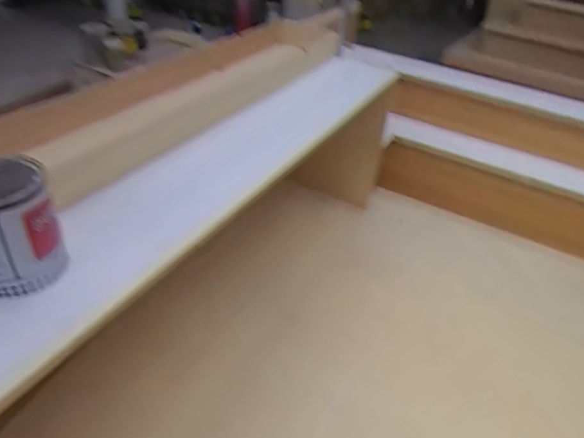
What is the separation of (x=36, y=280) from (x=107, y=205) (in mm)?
326

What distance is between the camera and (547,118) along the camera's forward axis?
2017 millimetres

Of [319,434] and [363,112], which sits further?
[363,112]

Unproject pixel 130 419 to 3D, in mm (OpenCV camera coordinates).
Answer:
(-467, 582, 1339)

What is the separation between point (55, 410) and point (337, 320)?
99.5cm

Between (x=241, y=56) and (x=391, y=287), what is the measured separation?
1.14 meters

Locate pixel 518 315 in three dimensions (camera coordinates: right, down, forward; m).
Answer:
(1.052, 0.448, 2.100)

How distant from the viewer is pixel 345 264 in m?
2.01

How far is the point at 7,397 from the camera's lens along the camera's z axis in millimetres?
708

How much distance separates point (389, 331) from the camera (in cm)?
182.3

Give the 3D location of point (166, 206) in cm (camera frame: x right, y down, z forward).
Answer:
(-34.5, -3.4, 126.7)

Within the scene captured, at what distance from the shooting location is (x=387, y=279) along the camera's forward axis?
2018mm

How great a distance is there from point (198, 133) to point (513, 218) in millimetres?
1736

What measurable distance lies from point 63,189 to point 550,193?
7.061ft

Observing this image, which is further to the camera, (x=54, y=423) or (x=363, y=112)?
(x=363, y=112)

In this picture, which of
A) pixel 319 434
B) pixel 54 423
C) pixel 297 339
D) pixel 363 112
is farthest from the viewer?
pixel 363 112

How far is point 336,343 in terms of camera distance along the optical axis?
1.73 metres

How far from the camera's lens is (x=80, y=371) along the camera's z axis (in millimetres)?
1362

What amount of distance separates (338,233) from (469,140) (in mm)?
784

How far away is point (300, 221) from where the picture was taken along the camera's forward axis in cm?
205.6

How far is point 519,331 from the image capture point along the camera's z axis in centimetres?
202.0

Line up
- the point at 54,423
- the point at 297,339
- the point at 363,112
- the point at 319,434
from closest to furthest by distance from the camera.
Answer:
the point at 54,423 → the point at 319,434 → the point at 297,339 → the point at 363,112

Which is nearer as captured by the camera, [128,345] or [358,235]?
[128,345]
